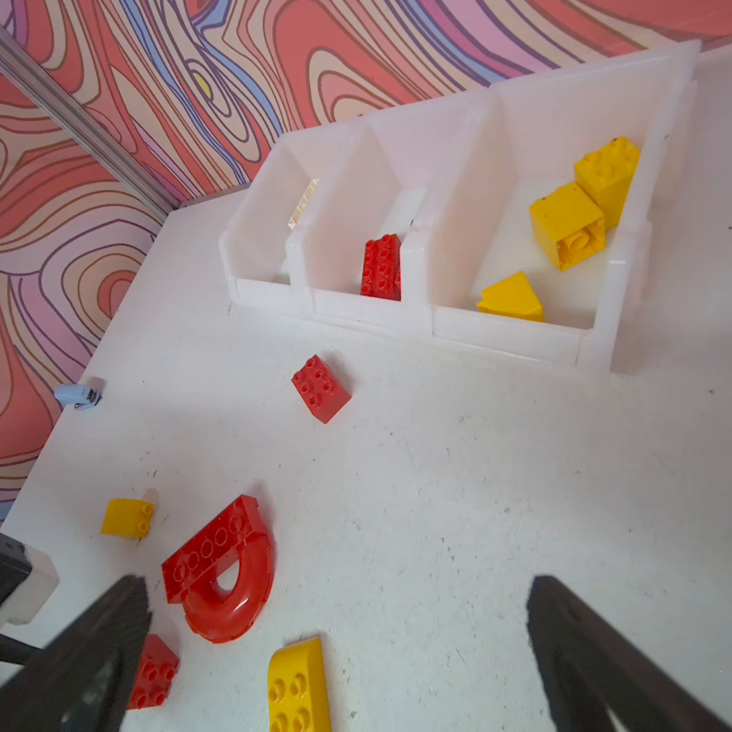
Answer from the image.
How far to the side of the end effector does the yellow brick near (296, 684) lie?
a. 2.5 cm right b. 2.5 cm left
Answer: b
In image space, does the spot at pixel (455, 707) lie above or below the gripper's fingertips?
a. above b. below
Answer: b
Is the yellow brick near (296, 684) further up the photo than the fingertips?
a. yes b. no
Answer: b
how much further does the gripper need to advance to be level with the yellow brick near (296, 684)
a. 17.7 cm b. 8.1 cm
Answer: b
